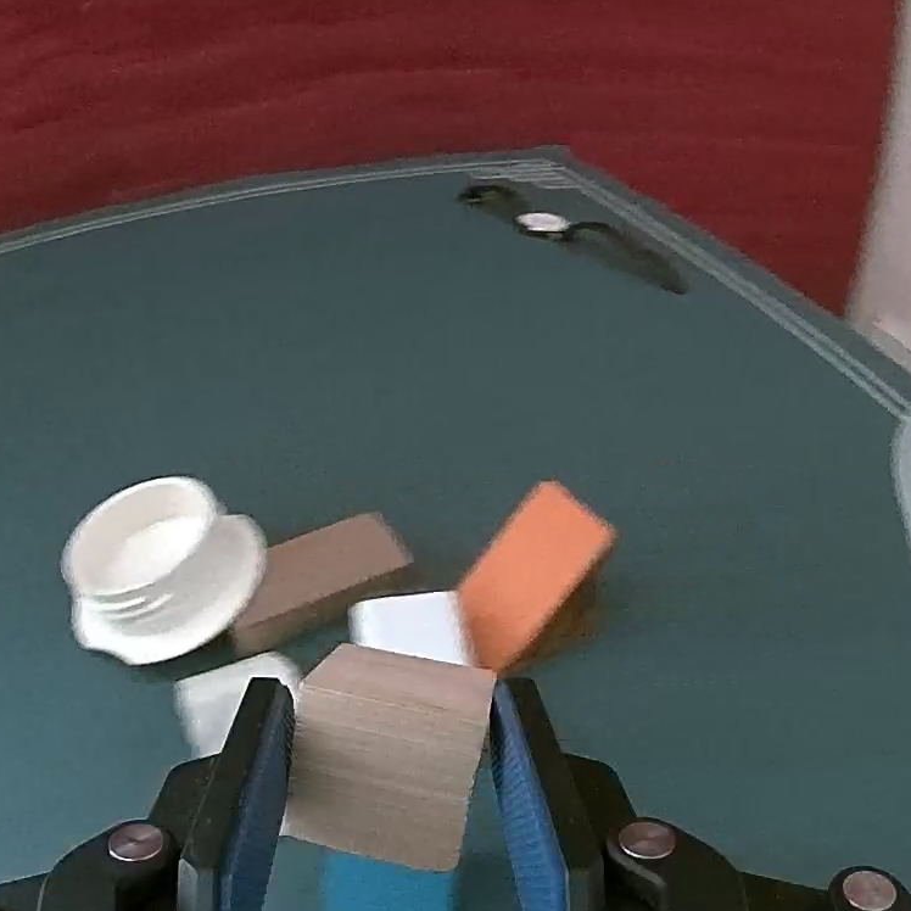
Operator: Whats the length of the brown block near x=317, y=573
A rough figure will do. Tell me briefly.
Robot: Probably 53 millimetres.
